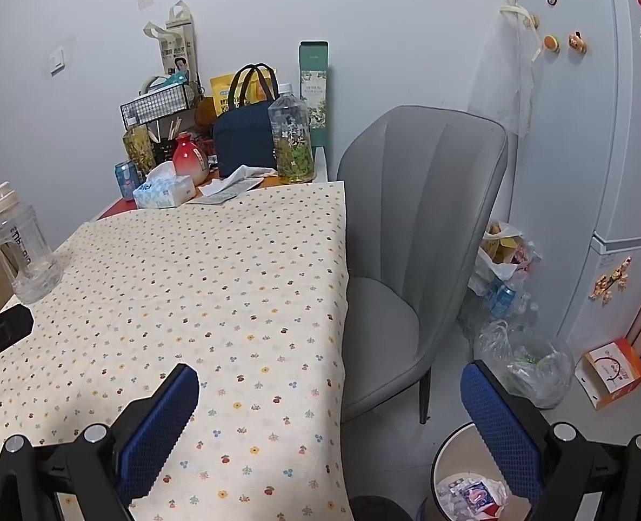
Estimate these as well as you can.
please estimate depth for the grey chair at (414,245)
Answer in centimetres.
76.4
Work out which of the trash bin at (441,461) and point (206,376) is closer to the camera.
point (206,376)
Relative to point (327,322), how far back does point (198,128) sit? Answer in centimetres.
64.5
What's the depth of point (431,4) in this frame? Answer in centimetres.
82.7
Point (171,478) nearer to the lens than point (574,140)? Answer yes or no.
Yes.
Work out how far point (550,322) is from the camera's viewpoint. Answer in centimetres.
96.5
What is the distance between the trash bin at (441,461) and the grey chair at (414,245), measured point to point? Answer in centimetres.
48.4
